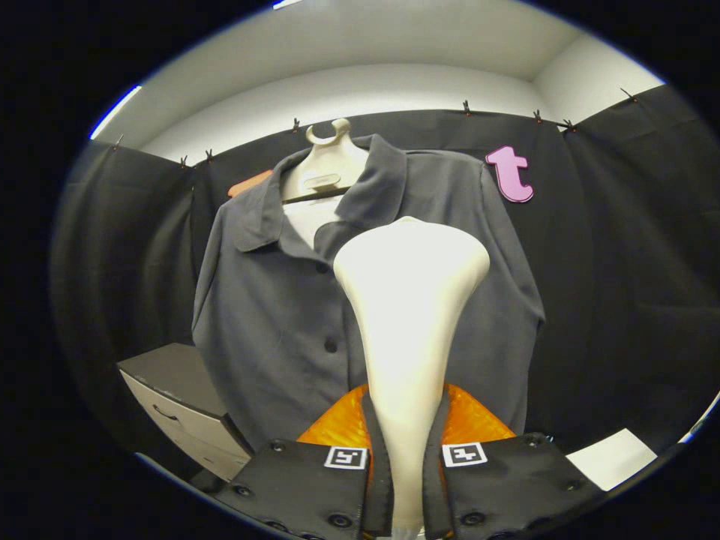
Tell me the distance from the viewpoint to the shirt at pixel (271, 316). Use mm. Roughly 277 mm.
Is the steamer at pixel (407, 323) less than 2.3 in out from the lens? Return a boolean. false
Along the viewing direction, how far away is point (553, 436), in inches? 25.9 in or so.
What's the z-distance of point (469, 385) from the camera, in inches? The camera is 8.4 in from point (469, 385).
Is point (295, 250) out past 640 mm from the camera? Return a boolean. false
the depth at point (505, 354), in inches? Looks like 8.0 in.
